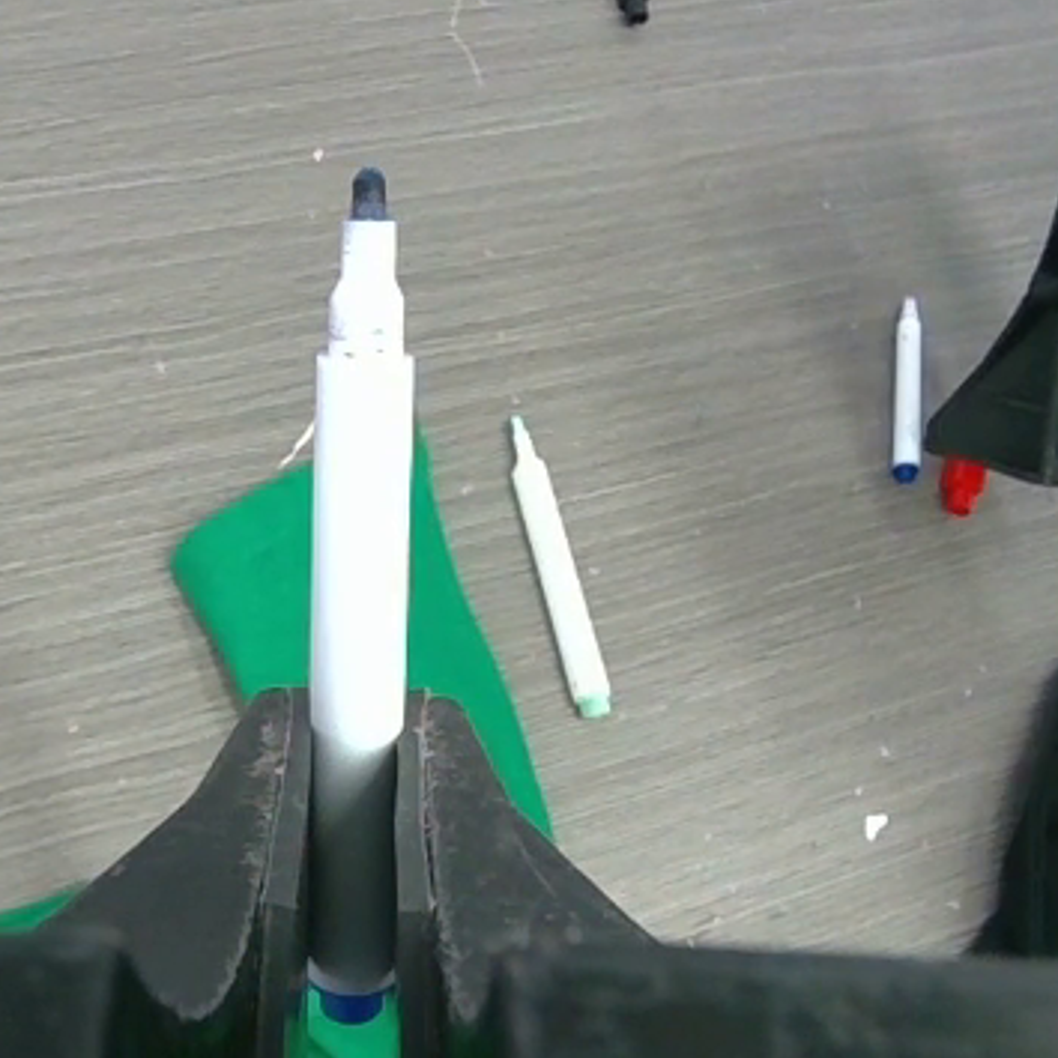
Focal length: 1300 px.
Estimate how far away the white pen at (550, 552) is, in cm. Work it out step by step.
Actual size ≈ 11.2 cm
Edges: (511, 417), (598, 715)
Size in the image = √((598 − 511)² + (715 − 417)²) = 310 px
Depth = focal length × actual size / size in the image = 1300 × 11.2 / 310 = 47.0 cm
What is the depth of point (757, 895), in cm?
43.1
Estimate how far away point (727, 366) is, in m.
0.500
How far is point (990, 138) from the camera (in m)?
0.568
